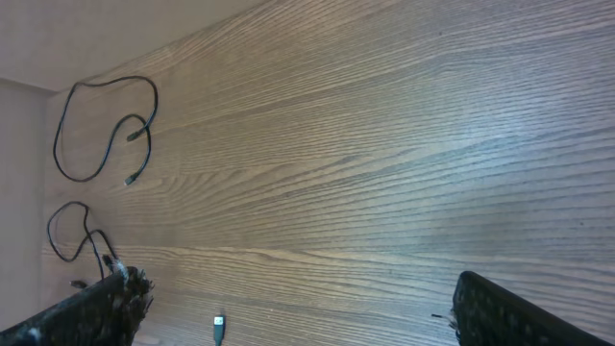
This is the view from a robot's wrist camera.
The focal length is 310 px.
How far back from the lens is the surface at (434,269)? The depth is 34.0 centimetres.
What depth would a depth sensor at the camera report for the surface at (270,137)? I'd say 46.0 centimetres.
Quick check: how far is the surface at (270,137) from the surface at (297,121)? Around 5.0 centimetres, point to point.
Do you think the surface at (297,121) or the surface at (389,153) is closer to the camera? That's the surface at (389,153).
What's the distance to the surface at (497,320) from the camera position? Approximately 7.5 centimetres.
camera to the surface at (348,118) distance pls It's roughly 40.2 centimetres from the lens.
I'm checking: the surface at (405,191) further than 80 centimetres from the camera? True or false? false
